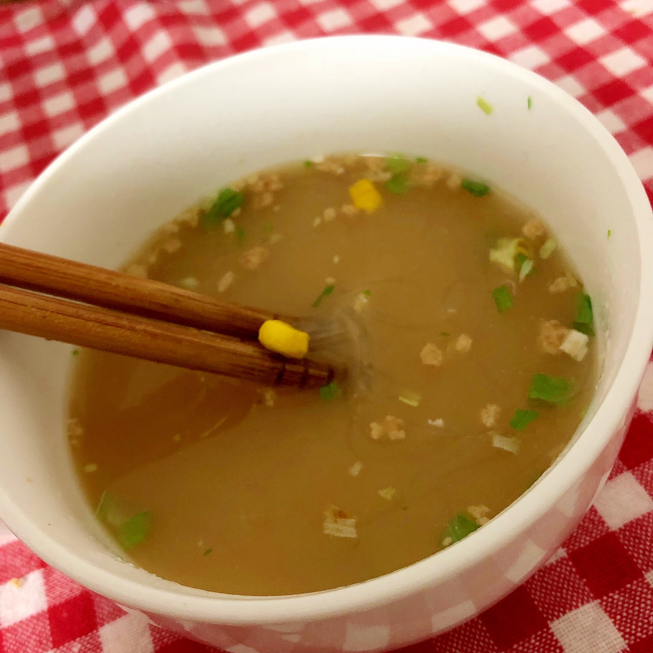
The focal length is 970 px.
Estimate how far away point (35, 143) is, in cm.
22.6
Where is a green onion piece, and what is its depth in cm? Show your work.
Location: (222, 207)
Edges: (202, 225), (241, 192)
Apparent size = √((241 − 202)² + (225 − 192)²) = 51 px
Real size ≈ 1.0 cm
Depth = focal length × real size ÷ apparent size = 970 × 1.0 ÷ 51 = 19.0 cm
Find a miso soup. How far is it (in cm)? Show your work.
Location: (338, 444)
Edges: (103, 519), (561, 252)
Apparent size = √((561 − 103)² + (519 − 252)²) = 530 px
Real size ≈ 9.5 cm
Depth = focal length × real size ÷ apparent size = 970 × 9.5 ÷ 530 = 17.4 cm
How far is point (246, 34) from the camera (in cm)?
23.4
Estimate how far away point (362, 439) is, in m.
0.17
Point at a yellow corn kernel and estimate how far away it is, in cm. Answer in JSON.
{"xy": [283, 339], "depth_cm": 16.2}
